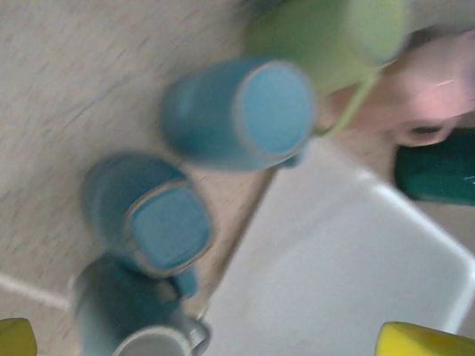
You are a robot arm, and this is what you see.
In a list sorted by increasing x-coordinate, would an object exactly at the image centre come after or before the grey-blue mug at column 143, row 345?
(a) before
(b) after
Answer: (b) after
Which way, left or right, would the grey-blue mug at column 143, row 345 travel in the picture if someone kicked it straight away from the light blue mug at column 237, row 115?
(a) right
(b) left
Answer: (b) left
